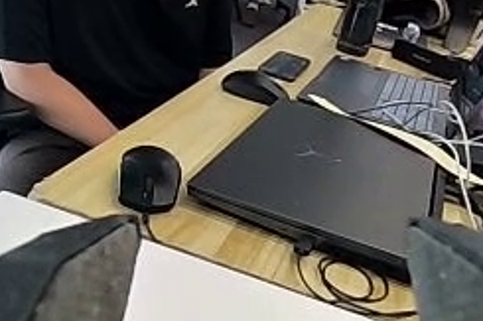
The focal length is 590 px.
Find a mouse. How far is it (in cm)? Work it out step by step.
Pixel: (148, 180)
Edge pixels: (119, 180), (180, 180)
Size in the image = 180 − 119 = 61 px
Real size ≈ 5.7 cm
Distance from the camera = focal length × real size / size in the image = 590 × 5.7 / 61 = 55.1 cm
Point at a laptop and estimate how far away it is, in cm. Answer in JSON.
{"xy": [328, 184], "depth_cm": 66.1}
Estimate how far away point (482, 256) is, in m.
0.077
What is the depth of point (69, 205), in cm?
54.5
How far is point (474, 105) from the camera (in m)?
1.007
